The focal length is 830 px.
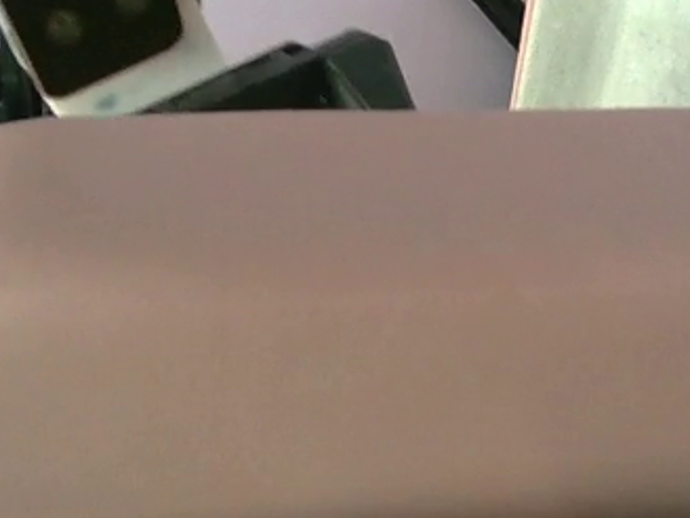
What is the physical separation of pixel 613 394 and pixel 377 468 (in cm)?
1.5

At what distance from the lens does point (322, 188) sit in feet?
0.166

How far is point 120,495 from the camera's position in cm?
5.4

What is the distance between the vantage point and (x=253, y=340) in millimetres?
47

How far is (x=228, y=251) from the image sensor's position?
0.154 ft

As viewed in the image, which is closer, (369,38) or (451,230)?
(451,230)

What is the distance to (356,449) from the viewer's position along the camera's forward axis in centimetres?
5.2

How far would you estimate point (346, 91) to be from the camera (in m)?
0.232

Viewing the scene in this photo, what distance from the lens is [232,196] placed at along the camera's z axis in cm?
5.0

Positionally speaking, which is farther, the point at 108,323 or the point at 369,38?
the point at 369,38

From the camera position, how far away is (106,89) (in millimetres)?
224

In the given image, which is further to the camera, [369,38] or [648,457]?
[369,38]

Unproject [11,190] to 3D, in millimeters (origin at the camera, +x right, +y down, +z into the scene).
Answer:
(-20, -4, 49)

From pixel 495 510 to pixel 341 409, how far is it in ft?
0.049

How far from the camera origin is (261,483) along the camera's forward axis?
5.3 centimetres

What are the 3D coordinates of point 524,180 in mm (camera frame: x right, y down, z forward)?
(11, -5, 52)

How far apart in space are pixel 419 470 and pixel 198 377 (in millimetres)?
16

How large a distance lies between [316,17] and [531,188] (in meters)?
0.808

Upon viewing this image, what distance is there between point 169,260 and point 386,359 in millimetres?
14

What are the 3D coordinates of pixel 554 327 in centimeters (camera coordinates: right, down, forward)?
(1.2, 0.4, 4.8)
